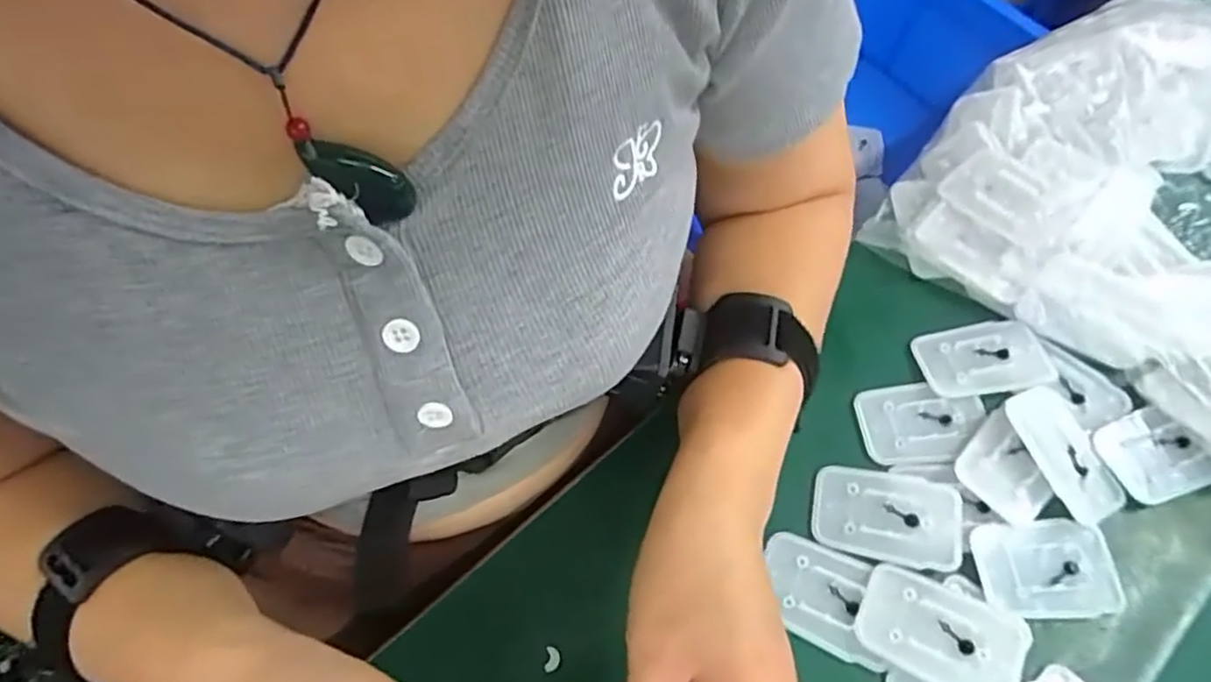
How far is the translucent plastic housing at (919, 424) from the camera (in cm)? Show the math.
Opposite edges: (857, 422), (985, 414)
Actual size ≈ 7.0 cm
Size in the image = √((985 − 857)² + (422 − 414)²) = 128 px
Focal length ≈ 700 px
Distance = focal length × actual size / size in the image = 700 × 7.0 / 128 = 38.3 cm
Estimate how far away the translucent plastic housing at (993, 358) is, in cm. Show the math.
Opposite edges: (921, 371), (1043, 346)
Actual size ≈ 6.9 cm
Size in the image = √((1043 − 921)² + (371 − 346)²) = 125 px
Distance = focal length × actual size / size in the image = 700 × 6.9 / 125 = 38.6 cm
